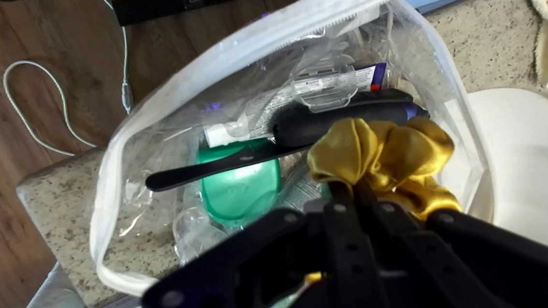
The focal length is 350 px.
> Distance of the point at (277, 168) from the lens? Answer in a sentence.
The camera is 34.5 cm from the point at (277, 168).
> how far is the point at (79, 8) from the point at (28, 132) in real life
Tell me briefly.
Straight line: 40.1 cm.
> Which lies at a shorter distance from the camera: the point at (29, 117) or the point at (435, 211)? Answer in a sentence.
That's the point at (435, 211).
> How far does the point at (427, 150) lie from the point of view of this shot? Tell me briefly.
Looks like 14.7 cm.
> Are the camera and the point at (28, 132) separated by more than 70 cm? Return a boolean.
True
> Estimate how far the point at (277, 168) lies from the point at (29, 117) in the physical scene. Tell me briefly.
Roughly 103.9 cm.
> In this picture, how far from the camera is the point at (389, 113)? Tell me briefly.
Close to 32.3 cm.
